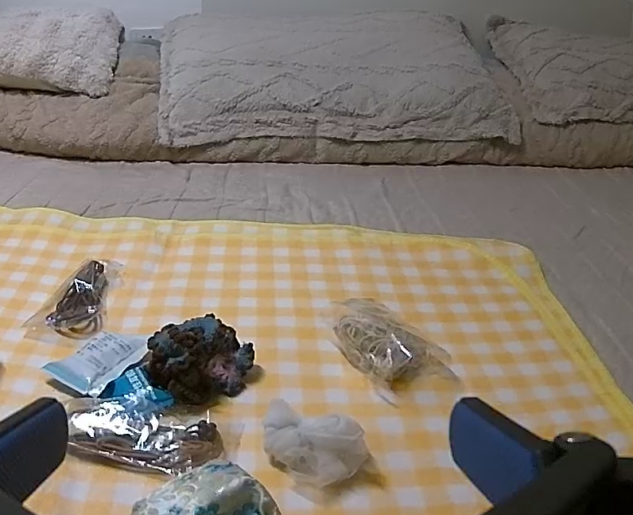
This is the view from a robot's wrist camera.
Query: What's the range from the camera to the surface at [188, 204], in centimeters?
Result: 84.9
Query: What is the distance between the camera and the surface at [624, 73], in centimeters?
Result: 116.1
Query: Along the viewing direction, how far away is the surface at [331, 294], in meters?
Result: 0.637
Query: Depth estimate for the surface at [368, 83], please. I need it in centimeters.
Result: 109.2
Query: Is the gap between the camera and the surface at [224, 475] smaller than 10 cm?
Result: no
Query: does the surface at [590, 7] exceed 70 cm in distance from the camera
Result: yes
